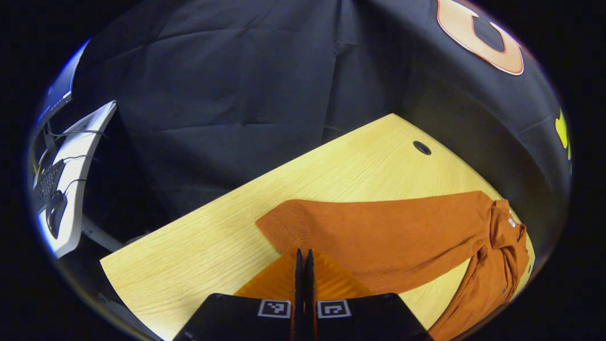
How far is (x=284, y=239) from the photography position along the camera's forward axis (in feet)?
0.515

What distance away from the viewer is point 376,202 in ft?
0.698

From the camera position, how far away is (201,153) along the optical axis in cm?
54.1

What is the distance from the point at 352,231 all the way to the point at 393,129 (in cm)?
34.3

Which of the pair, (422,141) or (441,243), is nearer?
(441,243)

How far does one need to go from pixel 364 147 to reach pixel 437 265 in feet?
0.798

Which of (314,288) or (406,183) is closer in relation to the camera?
(314,288)

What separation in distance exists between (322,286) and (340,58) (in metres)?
0.577

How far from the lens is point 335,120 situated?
56.9cm

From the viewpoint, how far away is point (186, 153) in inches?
20.54

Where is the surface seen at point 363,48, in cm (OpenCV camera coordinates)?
(16.9, -40.6, 39.1)

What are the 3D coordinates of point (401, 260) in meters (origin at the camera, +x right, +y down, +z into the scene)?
(0.106, 0.109, 0.152)

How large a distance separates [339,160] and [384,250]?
0.155 metres

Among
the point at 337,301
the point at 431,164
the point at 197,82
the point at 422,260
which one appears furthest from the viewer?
the point at 197,82

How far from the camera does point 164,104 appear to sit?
0.388 metres

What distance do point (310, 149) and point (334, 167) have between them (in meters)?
0.381

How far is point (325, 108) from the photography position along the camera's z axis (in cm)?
53.0

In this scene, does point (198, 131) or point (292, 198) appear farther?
point (198, 131)

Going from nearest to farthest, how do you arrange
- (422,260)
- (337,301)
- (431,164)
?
(337,301), (422,260), (431,164)

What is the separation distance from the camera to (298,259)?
4.56 inches

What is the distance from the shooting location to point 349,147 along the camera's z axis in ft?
0.971

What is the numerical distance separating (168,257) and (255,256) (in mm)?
89

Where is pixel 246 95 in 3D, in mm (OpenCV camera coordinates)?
(-161, -242, 456)
